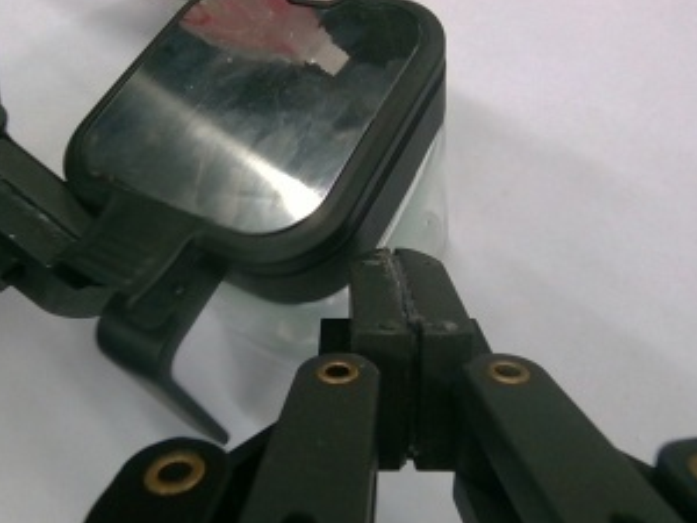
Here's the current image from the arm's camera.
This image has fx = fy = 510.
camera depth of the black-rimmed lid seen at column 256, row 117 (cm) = 12
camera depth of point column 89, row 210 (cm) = 12
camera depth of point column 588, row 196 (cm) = 18
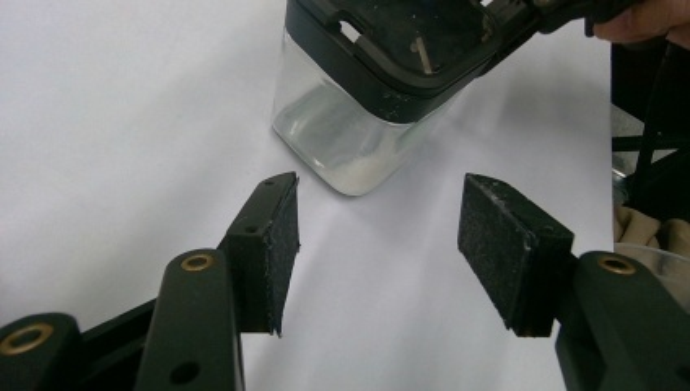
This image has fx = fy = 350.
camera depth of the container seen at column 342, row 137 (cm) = 17
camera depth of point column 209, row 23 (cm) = 22
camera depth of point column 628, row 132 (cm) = 126
